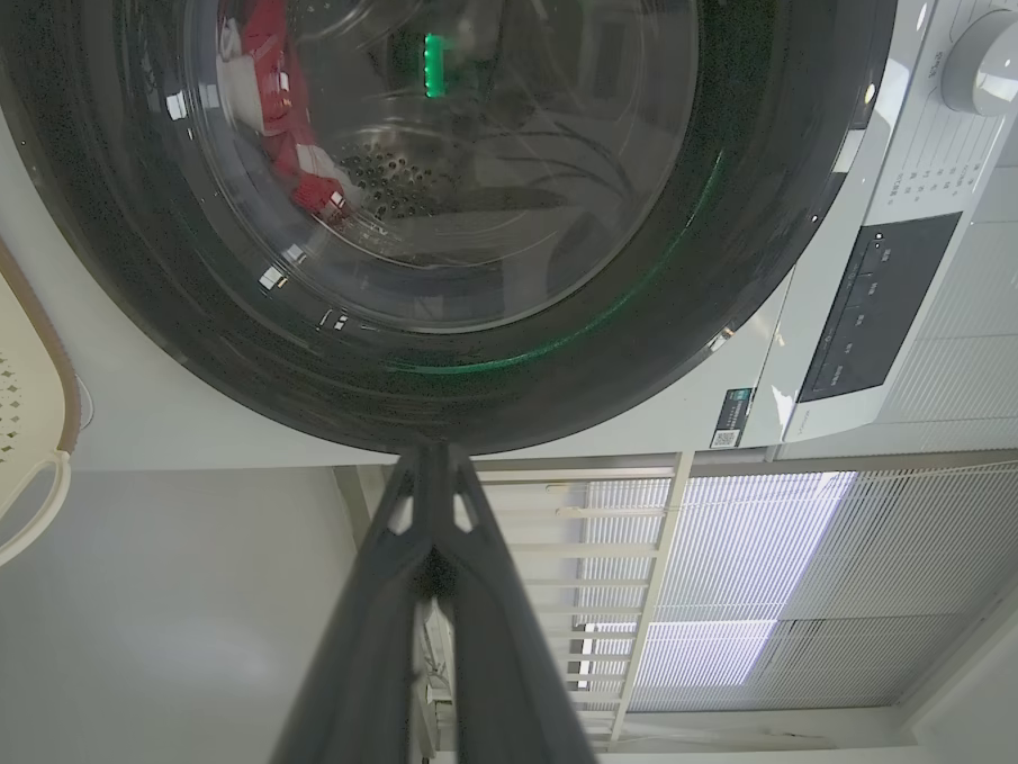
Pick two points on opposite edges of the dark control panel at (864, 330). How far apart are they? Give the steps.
Real size ≈ 15.2 cm
Endpoints: (836, 396), (912, 219)
Size in the image = √((912 - 836)² + (396 - 219)²) = 193 px
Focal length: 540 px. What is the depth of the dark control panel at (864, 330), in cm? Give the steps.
Depth = focal length · real size / size in the image = 540 · 15.2 / 193 = 42.5 cm
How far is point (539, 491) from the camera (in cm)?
172.2
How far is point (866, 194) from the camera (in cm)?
34.9
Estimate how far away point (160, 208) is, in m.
0.344
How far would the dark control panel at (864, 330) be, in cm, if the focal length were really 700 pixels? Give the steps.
Depth = focal length · real size / size in the image = 700 · 15.2 / 193 = 55.1 cm
